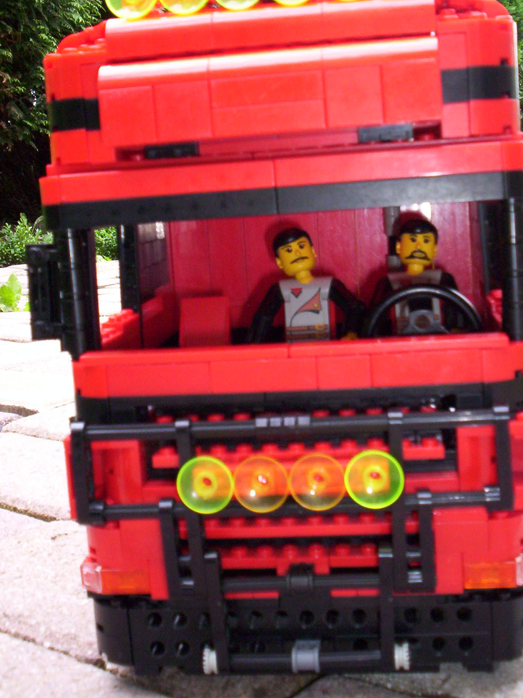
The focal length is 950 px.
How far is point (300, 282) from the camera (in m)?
0.32
